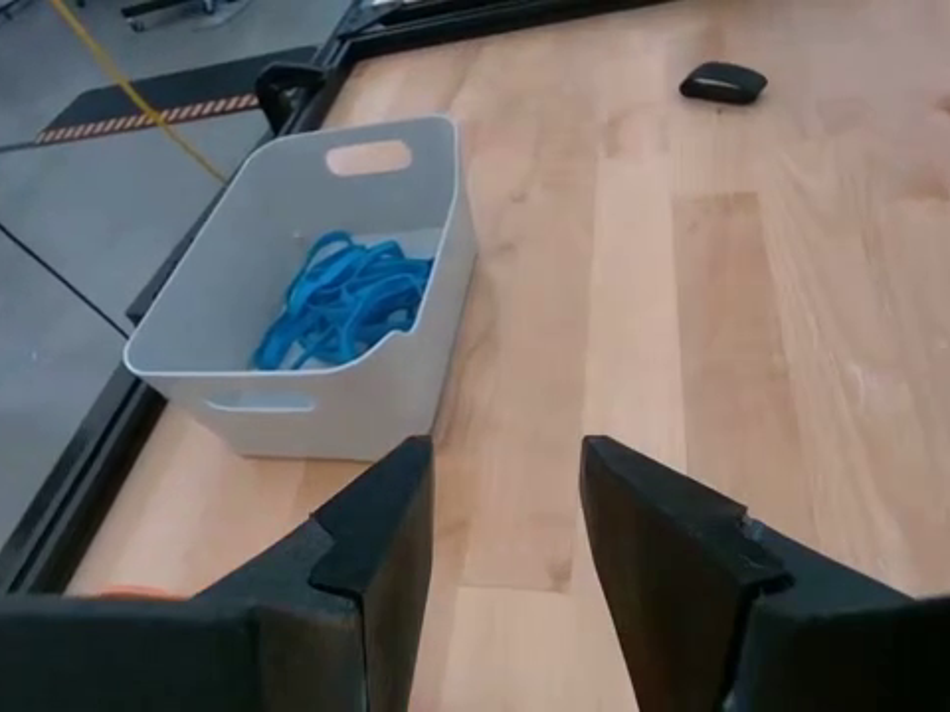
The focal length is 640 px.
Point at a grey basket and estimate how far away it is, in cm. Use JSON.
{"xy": [341, 412], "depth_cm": 28.7}
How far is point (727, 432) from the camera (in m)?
0.29
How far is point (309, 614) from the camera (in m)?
0.04
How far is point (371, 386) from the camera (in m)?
0.28
